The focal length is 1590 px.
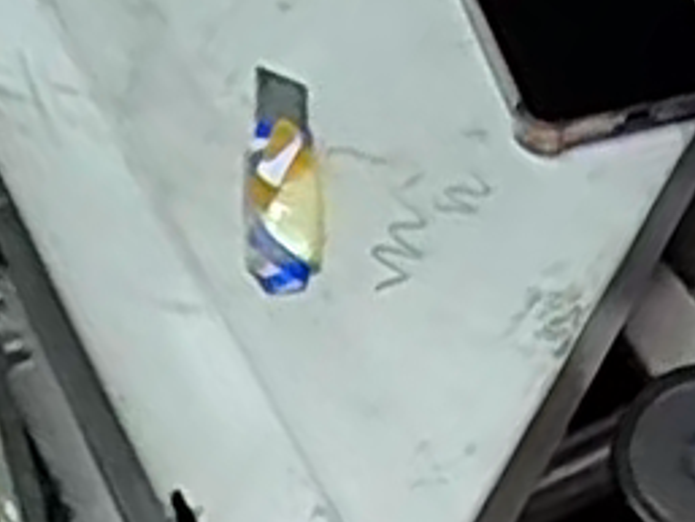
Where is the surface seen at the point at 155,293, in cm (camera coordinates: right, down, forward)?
(-5.5, 0.9, 46.7)

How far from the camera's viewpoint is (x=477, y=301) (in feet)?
1.65

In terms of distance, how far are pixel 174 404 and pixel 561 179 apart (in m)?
0.16

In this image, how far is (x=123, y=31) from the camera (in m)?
0.56

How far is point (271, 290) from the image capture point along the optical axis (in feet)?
1.64

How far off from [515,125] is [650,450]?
0.410 feet

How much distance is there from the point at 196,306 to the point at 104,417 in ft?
0.15

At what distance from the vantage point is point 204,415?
445 mm

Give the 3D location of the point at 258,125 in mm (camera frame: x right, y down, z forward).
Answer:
(-30, -45, 538)

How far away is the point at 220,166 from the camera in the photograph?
1.733 ft

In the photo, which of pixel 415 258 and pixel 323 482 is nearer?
pixel 323 482

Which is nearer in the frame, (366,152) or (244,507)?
(244,507)

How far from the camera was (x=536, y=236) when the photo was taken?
20.11 inches

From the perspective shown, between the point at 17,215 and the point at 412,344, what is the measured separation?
12.5 centimetres

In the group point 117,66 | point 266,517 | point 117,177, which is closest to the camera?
point 266,517

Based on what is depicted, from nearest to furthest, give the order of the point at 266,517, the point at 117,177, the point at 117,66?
the point at 266,517 < the point at 117,177 < the point at 117,66

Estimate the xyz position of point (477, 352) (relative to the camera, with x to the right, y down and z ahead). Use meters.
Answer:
(0.040, 0.028, 0.491)

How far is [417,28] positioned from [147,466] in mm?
204

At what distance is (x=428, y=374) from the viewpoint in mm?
486

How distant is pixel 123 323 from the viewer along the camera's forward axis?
461 mm

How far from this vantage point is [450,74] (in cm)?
55.0

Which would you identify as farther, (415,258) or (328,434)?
(415,258)

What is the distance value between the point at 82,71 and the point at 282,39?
0.08 meters
